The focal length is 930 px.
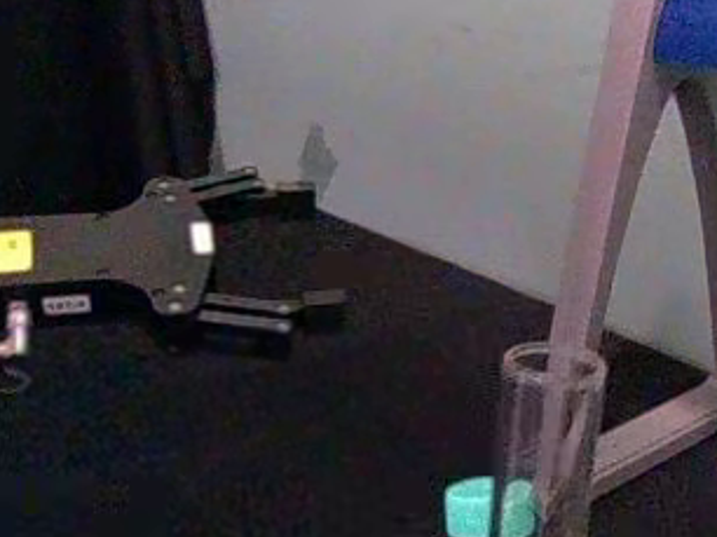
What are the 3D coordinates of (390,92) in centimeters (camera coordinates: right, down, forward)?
(2.7, -14.2, 75.5)

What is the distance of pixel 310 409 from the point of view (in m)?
0.53

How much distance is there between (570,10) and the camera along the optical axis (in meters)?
0.57

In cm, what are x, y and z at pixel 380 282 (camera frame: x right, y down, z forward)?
(1.9, 1.1, 70.7)

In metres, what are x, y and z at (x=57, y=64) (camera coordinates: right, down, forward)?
(-0.307, -0.210, 0.992)

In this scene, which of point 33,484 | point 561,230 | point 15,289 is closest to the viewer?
point 15,289

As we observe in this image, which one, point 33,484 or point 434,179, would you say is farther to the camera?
point 434,179

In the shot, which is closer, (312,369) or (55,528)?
(55,528)

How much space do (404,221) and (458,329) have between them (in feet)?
0.62

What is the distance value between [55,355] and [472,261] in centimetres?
30.7

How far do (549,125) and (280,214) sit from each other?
0.813 feet

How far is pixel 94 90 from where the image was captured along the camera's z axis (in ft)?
3.35

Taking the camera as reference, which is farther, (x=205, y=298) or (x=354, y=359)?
(x=354, y=359)

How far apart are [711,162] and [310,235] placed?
454mm

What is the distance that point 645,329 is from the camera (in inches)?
22.76

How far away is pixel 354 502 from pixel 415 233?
14.38 inches

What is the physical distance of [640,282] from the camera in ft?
1.88

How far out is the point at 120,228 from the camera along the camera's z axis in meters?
0.40

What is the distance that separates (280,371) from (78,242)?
0.697 feet

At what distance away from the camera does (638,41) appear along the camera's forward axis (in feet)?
1.20

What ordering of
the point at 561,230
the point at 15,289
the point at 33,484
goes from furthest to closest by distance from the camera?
the point at 561,230, the point at 33,484, the point at 15,289

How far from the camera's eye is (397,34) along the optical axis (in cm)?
72.7

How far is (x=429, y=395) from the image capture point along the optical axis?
1.767 ft
